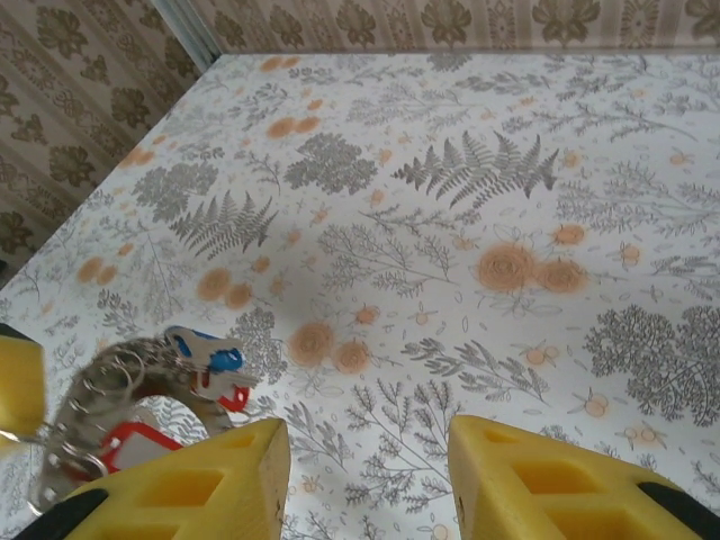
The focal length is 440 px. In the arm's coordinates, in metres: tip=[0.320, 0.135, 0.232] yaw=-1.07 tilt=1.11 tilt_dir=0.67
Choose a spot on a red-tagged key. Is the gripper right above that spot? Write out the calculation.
Red-tagged key: pixel (133, 443)
Going straight down, the gripper lands at: (490, 537)
Offset right in the image ~ -0.108 m
Offset up in the image ~ 0.020 m
Image right, in the arm's axes = (cos(yaw), sin(yaw)) = (cos(-1.07), sin(-1.07)) = (0.480, -0.877)
Image up, in the arm's axes = (-sin(yaw), cos(yaw)) = (0.877, 0.480)
Move = offset right * image right + offset up * image up = -0.108 * (0.480, -0.877) + 0.020 * (0.877, 0.480) = (-0.034, 0.104) m
Goal = tip + move = (0.320, 0.135) + (-0.034, 0.104) = (0.286, 0.239) m
Length of the move = sqrt((-0.034)**2 + 0.104**2) = 0.109 m
Lined up (within 0.02 m)? 0.109 >= 0.02, so no
